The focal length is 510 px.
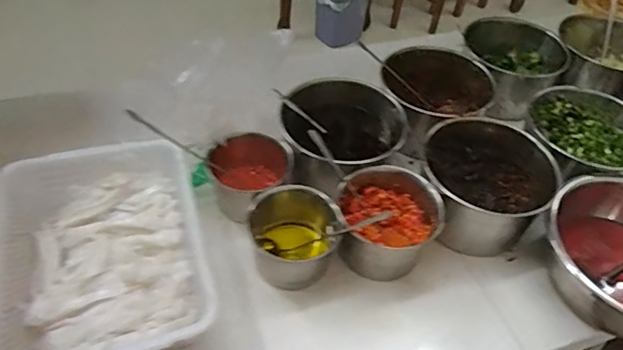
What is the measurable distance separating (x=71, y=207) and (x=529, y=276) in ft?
2.390

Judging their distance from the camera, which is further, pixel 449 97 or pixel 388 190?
pixel 449 97

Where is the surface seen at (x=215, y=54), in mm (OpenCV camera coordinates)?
(-151, -191, 808)

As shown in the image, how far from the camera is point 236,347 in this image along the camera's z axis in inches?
27.60

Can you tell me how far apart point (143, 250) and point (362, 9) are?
2176 millimetres

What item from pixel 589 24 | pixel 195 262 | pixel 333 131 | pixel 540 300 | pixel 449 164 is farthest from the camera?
pixel 589 24

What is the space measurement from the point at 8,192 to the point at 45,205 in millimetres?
53

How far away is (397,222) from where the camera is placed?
816 millimetres

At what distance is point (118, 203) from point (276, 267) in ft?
0.881

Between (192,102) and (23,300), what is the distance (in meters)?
0.370

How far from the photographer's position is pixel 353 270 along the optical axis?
81.1cm

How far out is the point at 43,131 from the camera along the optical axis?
3.041ft

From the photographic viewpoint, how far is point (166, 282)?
681 mm

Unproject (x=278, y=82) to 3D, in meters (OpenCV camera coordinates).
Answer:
(-0.057, -0.158, 0.877)

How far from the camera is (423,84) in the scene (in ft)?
3.528

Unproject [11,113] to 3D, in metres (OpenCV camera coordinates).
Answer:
(-0.536, -0.111, 0.912)

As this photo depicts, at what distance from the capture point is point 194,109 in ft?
2.695

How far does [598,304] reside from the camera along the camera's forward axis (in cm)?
75.1

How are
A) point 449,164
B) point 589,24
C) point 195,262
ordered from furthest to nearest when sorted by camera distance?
point 589,24, point 449,164, point 195,262

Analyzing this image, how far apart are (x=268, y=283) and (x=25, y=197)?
376 mm

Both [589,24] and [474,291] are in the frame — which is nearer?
[474,291]

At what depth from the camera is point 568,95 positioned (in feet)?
3.311

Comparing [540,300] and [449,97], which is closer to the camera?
[540,300]
